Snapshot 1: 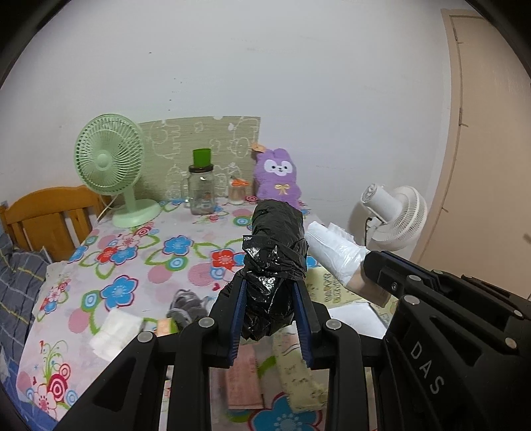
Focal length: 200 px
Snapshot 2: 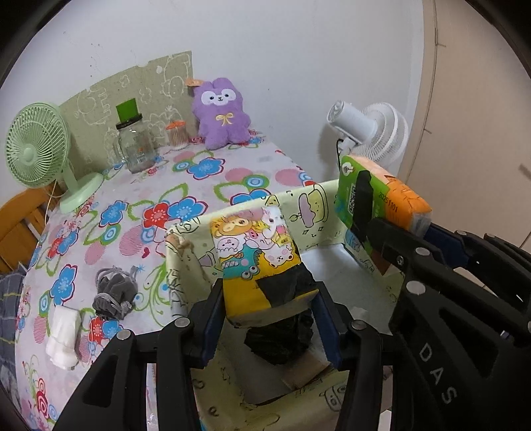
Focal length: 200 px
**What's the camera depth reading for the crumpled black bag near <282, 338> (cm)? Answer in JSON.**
{"result_cm": 14.8}

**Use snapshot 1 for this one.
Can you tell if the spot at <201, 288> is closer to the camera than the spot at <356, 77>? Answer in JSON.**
{"result": true}

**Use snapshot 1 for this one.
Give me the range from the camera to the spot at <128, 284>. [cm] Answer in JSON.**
{"result_cm": 31.9}

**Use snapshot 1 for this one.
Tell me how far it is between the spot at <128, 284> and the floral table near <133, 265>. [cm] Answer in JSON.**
{"result_cm": 5.8}

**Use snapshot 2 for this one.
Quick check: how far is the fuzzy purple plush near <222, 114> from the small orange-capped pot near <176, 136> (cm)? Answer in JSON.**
{"result_cm": 14.1}

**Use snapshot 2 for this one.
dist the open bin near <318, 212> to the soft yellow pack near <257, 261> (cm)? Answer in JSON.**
{"result_cm": 10.6}

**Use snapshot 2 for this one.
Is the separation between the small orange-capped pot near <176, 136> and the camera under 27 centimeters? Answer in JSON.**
{"result": false}

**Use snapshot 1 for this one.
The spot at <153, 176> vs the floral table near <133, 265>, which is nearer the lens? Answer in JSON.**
{"result": "floral table near <133, 265>"}

